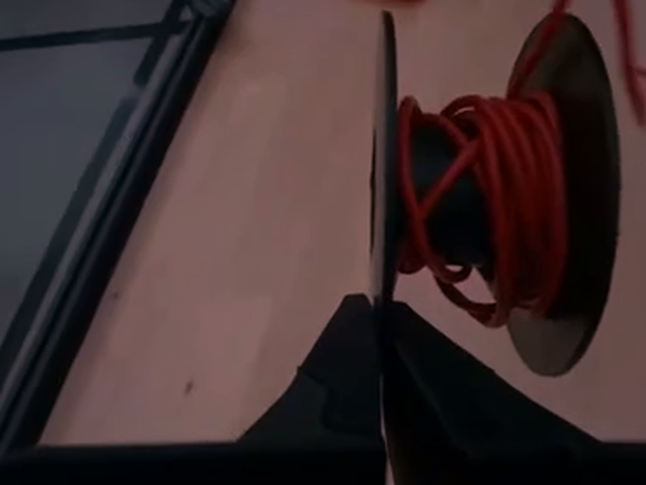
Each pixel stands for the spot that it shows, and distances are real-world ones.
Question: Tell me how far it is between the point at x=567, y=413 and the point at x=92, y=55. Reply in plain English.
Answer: Around 2.101 m, point to point.

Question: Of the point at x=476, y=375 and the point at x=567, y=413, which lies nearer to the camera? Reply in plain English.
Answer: The point at x=476, y=375, by the look of it.

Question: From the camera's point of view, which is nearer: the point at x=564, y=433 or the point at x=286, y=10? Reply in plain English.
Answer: The point at x=564, y=433 is closer.

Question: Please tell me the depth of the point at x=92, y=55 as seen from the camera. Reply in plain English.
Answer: It's about 1.990 m away.

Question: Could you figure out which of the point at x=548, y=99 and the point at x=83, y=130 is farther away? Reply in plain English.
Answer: Probably the point at x=83, y=130.

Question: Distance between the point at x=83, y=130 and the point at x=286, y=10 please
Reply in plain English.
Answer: They're about 1.541 m apart.

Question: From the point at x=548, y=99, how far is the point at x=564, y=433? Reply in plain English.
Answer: Looks like 0.076 m.

